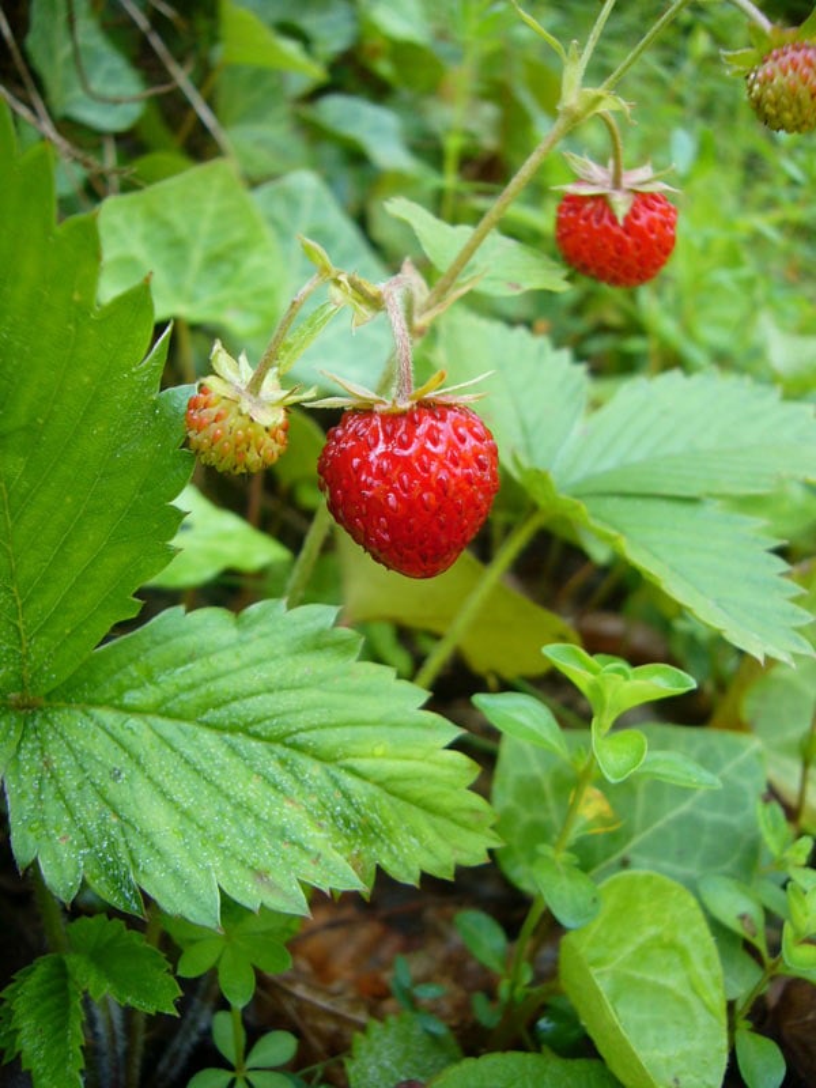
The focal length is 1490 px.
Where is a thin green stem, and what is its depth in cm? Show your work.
Position in the image: (498, 211)
Endpoints: (419, 323), (569, 116)
Size in pixels = √((569 - 419)² + (323 - 116)²) = 256 px
True size ≈ 2.1 cm
Depth = focal length × true size / size in pixels = 1490 × 2.1 / 256 = 12.2 cm
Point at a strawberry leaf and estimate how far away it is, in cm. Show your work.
Position in the image: (120, 964)
Endpoints: (68, 928), (174, 1009)
Size in pixels = √((174 - 68)² + (1009 - 928)²) = 133 px
True size ≈ 1.0 cm
Depth = focal length × true size / size in pixels = 1490 × 1.0 / 133 = 11.2 cm
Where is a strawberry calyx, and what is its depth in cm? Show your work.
Position in the image: (396, 401)
Endpoints: (309, 403), (483, 392)
Size in pixels = √((483 - 309)² + (403 - 392)²) = 174 px
True size ≈ 1.4 cm
Depth = focal length × true size / size in pixels = 1490 × 1.4 / 174 = 12.0 cm
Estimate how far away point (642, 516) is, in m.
0.153
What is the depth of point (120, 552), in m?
0.117
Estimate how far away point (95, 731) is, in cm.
11.8
